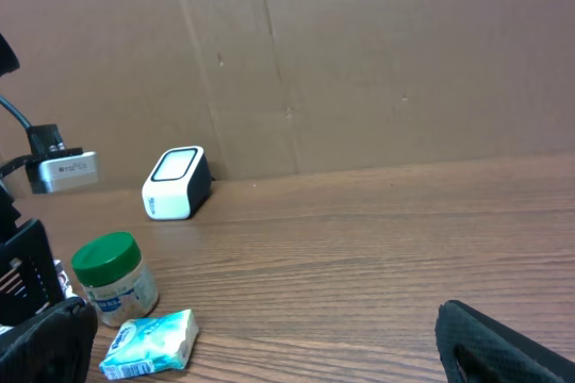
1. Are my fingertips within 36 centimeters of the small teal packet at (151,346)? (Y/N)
Y
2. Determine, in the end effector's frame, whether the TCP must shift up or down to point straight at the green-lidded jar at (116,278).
down
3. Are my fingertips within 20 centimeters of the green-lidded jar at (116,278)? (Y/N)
N
